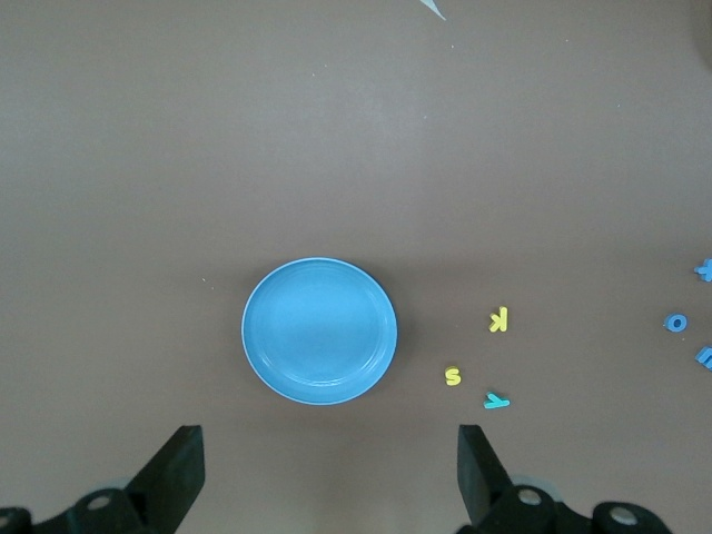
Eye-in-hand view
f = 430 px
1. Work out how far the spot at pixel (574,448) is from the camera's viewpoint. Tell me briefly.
From where the picture was taken, the spot at pixel (574,448) is about 613 millimetres away.
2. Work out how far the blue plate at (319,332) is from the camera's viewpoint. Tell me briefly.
From where the picture was taken, the blue plate at (319,332) is about 570 millimetres away.
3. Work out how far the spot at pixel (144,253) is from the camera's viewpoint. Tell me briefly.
From where the picture was taken, the spot at pixel (144,253) is about 552 millimetres away.
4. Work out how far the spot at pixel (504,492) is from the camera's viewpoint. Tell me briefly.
From where the picture was taken, the spot at pixel (504,492) is about 112 millimetres away.
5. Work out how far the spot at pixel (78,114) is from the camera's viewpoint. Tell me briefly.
From where the picture was taken, the spot at pixel (78,114) is about 517 millimetres away.
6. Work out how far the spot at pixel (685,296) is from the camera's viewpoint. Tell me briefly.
From where the picture was taken, the spot at pixel (685,296) is about 568 millimetres away.
